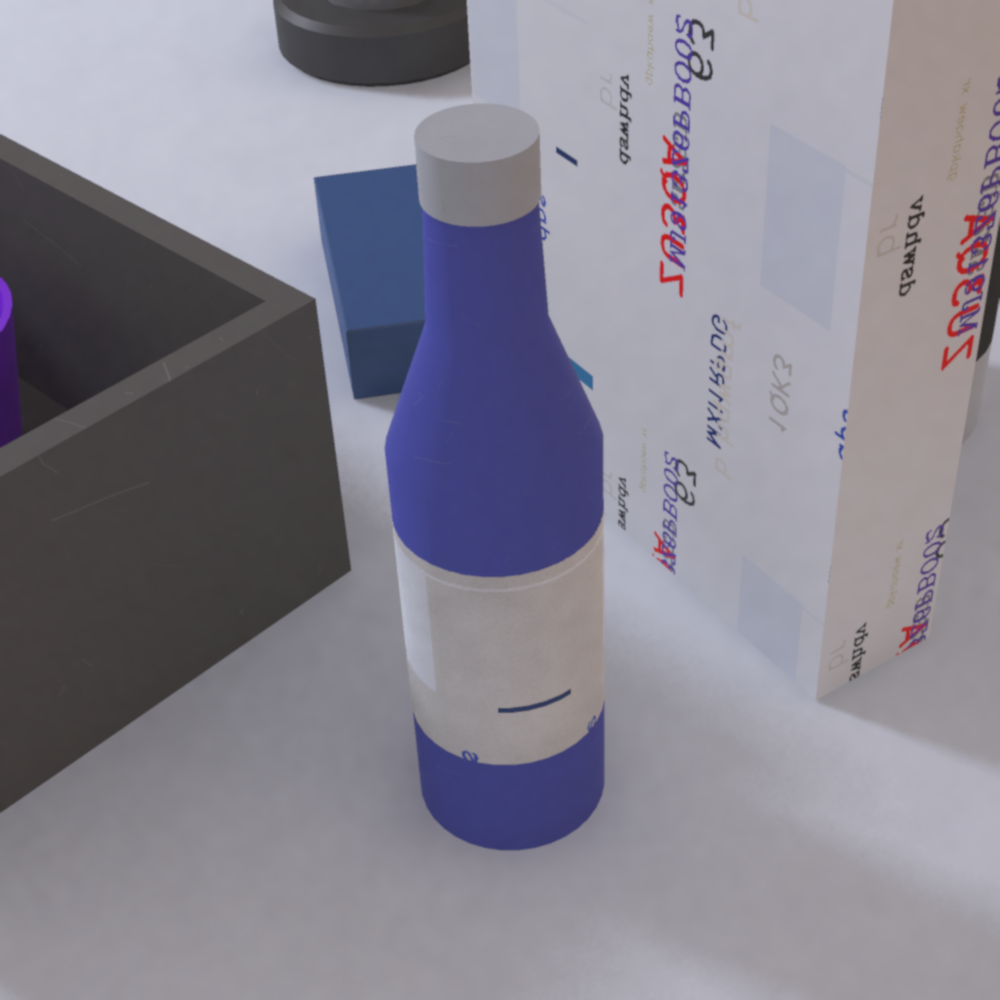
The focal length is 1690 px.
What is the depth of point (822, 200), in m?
0.465
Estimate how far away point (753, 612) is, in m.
0.582
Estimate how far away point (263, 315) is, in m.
0.548
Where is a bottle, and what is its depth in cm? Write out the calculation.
Position in the image: (497, 505)
Edge pixels: (389, 488), (603, 466)
Apparent size = sqrt((603 - 389)^2 + (488 - 466)^2) = 215 px
Actual size: about 5.8 cm
Depth = focal length * actual size / apparent size = 1690 * 5.8 / 215 = 45.6 cm
